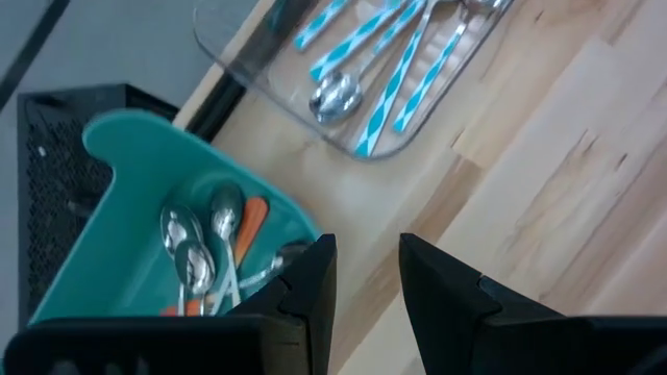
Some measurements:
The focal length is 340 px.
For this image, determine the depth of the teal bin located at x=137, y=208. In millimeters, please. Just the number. 285
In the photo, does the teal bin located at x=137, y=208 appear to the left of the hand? yes
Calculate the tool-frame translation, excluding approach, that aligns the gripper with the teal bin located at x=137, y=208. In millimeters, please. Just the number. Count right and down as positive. [-181, 56]
